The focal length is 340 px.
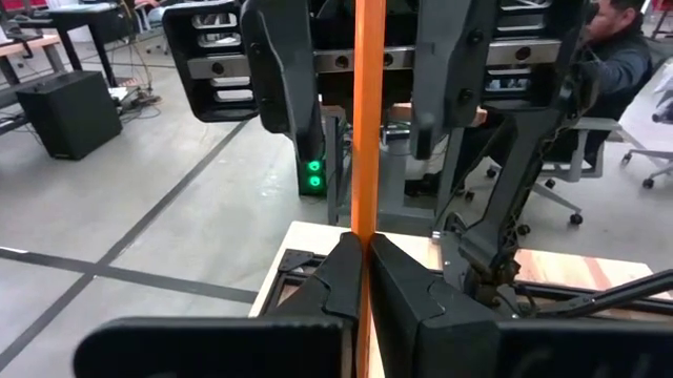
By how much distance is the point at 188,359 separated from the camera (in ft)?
0.116

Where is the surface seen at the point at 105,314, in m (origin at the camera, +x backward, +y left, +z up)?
(-1.629, 1.127, -0.592)

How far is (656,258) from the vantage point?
1875 millimetres

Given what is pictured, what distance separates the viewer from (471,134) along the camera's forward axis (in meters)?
1.489

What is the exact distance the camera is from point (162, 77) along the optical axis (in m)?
4.804

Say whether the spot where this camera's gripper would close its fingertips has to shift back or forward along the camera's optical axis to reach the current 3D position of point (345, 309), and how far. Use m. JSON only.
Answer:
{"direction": "back", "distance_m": 0.048}

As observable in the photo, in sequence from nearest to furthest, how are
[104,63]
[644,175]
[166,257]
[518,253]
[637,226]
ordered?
[518,253], [166,257], [637,226], [644,175], [104,63]

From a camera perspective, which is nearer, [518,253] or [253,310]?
[253,310]

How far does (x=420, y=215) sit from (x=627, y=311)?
141.4 centimetres

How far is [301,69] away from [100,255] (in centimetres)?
233.1

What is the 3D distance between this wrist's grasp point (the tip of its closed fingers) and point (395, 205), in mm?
2022

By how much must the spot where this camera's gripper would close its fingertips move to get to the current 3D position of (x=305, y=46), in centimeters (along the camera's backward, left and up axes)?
(-2.3, 2.3, 7.6)

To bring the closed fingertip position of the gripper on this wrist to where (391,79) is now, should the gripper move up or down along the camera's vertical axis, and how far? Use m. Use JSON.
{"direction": "up", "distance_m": 0.080}

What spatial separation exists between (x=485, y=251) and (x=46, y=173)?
3.408m

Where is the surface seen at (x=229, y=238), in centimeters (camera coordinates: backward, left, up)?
(-208.0, 66.7, -28.6)

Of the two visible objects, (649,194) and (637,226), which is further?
(649,194)

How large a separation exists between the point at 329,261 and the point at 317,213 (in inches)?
86.73

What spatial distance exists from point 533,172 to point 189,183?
258.1 centimetres

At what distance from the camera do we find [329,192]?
1.972 metres

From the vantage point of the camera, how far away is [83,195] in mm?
2474

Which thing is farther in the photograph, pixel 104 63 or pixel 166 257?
pixel 104 63

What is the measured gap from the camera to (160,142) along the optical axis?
126.57 inches

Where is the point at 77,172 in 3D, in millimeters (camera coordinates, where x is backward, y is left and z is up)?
(-2754, 2137, 159)

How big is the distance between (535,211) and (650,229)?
652 millimetres

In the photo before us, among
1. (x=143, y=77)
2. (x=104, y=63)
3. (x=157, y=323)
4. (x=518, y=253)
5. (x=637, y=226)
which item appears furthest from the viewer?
(x=143, y=77)

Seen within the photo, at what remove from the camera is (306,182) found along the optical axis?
2.350 m

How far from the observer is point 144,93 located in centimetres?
404.0
